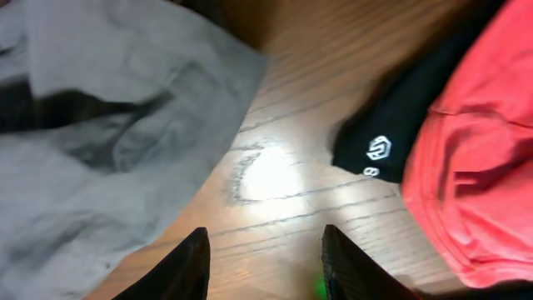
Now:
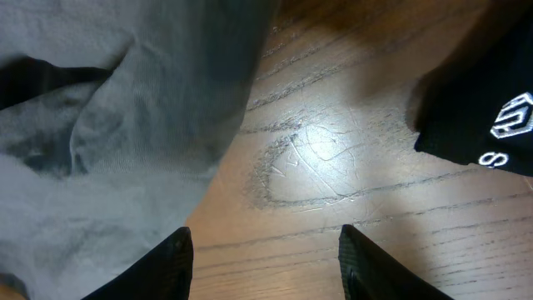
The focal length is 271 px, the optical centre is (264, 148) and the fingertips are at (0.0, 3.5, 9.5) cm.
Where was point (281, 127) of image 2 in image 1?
[250, 147]
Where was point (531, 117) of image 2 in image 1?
[386, 149]
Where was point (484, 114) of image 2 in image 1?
[364, 145]
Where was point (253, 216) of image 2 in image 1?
[225, 212]
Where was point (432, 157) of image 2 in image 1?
[342, 170]
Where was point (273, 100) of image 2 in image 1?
[246, 130]
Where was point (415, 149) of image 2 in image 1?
[332, 165]
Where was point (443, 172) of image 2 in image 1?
[348, 180]
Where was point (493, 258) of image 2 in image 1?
[381, 239]
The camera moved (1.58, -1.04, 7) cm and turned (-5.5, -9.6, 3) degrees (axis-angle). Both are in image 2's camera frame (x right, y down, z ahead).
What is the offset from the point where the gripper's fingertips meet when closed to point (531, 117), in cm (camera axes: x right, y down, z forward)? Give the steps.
Match in image 1: (386, 149)
Lens distortion: small
Corrected for the turn = (386, 149) rotated by (5.5, 9.6, -3) degrees = (446, 113)
Shift in x = 446 − 531 = -85 px
Pixels from centre = 446 − 264 = 182 px
Depth = (focal length × move right − pixels from centre × move ahead) ÷ shift = (271 × 1.58 − 182 × 7) ÷ (-85) = (428.18 − 1274) ÷ (-85) = -845.82 ÷ (-85) = 10.0 cm
Right of the camera = (x − centre x) × depth ÷ focal length = (531 − 264) × 10.0 ÷ 271 = 9.9 cm
Down from the camera = (y − centre y) × depth ÷ focal length = (117 − 148) × 10.0 ÷ 271 = -1.1 cm
From the fingertips = (right, down, depth) − fingertips = (9.9, -1.1, 10.0) − (0.0, 3.5, 9.5) = (9.9, -4.6, 0.5) cm
If I closed now, would that point be between the fingertips? no
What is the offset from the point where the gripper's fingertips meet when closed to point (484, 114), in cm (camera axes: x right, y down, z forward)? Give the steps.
Match in image 1: (364, 145)
Lens distortion: small
Corrected for the turn = (364, 145) rotated by (5.5, 9.6, -3) degrees = (419, 111)
Shift in x = 419 − 484 = -65 px
Pixels from centre = 419 − 264 = 155 px
Depth = (focal length × move right − pixels from centre × move ahead) ÷ shift = (271 × 1.58 − 155 × 7) ÷ (-65) = (428.18 − 1085) ÷ (-65) = -656.82 ÷ (-65) = 10.1 cm
Right of the camera = (x − centre x) × depth ÷ focal length = (484 − 264) × 10.1 ÷ 271 = 8.2 cm
Down from the camera = (y − centre y) × depth ÷ focal length = (114 − 148) × 10.1 ÷ 271 = -1.3 cm
From the fingertips = (right, down, depth) − fingertips = (8.2, -1.3, 10.1) − (0.0, 3.5, 9.5) = (8.2, -4.8, 0.6) cm
If I closed now, would that point be between the fingertips? no
